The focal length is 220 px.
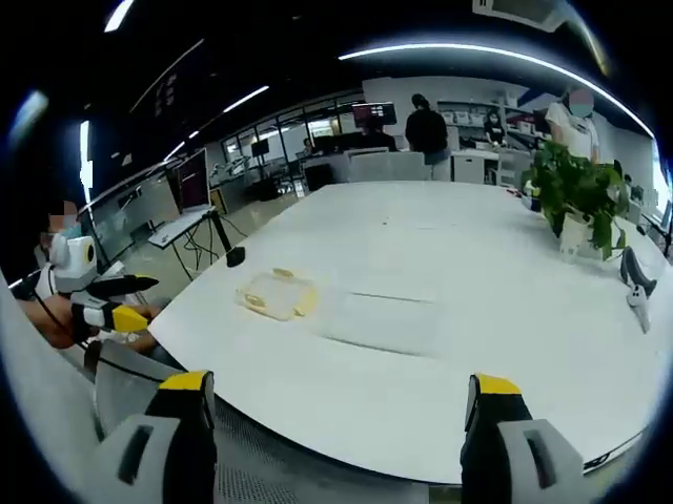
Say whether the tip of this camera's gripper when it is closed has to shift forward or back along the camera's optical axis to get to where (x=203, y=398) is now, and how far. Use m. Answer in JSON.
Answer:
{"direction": "back", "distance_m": 0.058}

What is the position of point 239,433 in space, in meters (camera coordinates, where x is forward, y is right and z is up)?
(0.224, -0.138, -0.234)

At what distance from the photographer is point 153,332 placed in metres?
0.41

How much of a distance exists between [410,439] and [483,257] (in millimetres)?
402

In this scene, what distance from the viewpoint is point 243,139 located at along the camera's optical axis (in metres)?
4.46

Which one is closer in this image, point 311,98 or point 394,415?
point 394,415

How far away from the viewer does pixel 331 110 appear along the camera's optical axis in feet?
12.86

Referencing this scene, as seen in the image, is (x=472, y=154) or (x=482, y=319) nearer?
(x=482, y=319)

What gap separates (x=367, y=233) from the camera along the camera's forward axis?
24.19 inches

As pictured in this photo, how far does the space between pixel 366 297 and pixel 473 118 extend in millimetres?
4529

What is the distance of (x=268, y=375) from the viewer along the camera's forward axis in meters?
0.29

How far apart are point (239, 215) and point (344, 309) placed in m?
4.21

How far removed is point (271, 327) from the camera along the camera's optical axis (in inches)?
14.82

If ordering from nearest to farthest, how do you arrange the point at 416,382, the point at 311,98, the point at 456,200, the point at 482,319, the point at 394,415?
the point at 394,415, the point at 416,382, the point at 482,319, the point at 456,200, the point at 311,98

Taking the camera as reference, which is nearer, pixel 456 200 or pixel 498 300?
pixel 498 300

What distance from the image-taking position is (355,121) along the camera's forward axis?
2343 mm

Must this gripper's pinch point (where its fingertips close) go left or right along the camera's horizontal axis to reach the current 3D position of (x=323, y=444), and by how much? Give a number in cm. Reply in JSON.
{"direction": "left", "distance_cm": 2.7}

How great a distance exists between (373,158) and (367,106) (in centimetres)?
178.3

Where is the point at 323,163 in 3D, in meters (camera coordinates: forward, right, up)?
(3.760, -0.257, 1.917)

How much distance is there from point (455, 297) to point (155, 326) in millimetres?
706

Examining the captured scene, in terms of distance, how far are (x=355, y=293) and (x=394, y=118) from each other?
285.4 cm

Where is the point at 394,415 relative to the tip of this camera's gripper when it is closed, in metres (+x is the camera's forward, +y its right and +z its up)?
(0.085, 0.056, -0.119)

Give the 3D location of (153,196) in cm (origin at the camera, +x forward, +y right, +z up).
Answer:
(367.7, -433.6, 166.1)

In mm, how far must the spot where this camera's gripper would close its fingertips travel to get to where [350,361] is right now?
181

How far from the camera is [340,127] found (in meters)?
4.09

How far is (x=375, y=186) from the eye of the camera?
1.04m

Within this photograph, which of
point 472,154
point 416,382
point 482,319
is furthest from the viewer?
point 472,154
